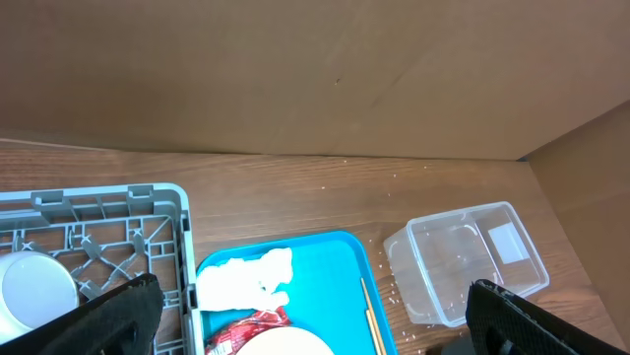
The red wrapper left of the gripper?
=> Yes.
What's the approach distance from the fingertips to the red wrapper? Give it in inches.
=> 9.5
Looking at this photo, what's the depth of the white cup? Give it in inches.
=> 12.7
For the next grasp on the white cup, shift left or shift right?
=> left
